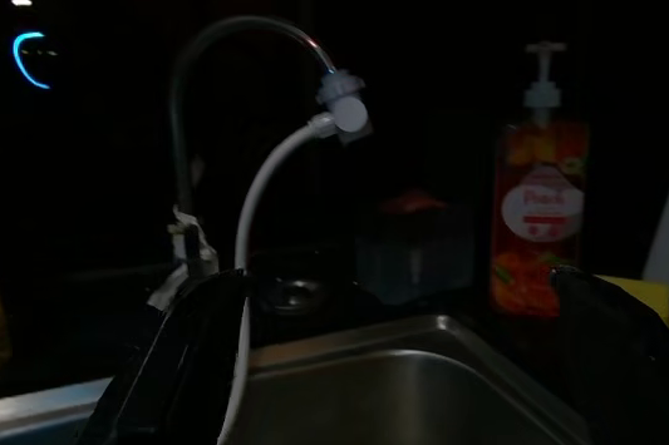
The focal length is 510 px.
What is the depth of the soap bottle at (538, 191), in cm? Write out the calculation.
Real size ≈ 26.3 cm
Edge pixels: (529, 315), (550, 42)
Size in the image = √((550 − 529)² + (315 − 42)²) = 274 px
Distance from the camera = focal length × real size ÷ size in the image = 510 × 26.3 ÷ 274 = 49.0 cm
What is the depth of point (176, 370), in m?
0.071
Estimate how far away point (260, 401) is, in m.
0.483
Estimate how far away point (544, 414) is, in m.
0.405
